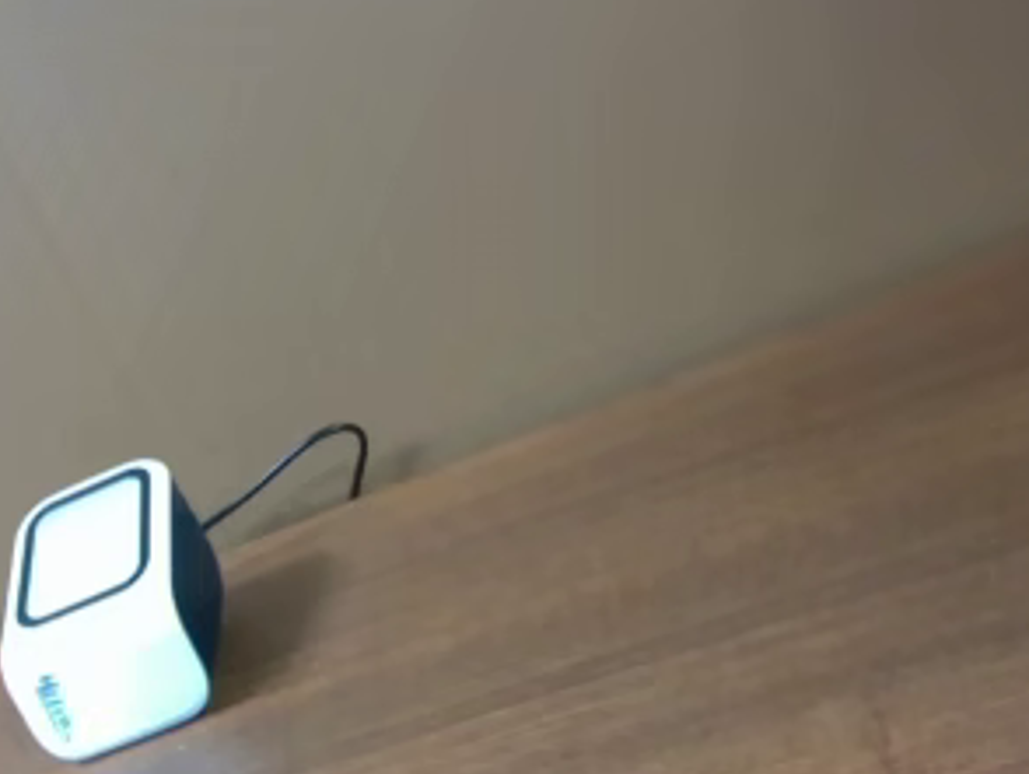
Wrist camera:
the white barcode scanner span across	0.109 metres
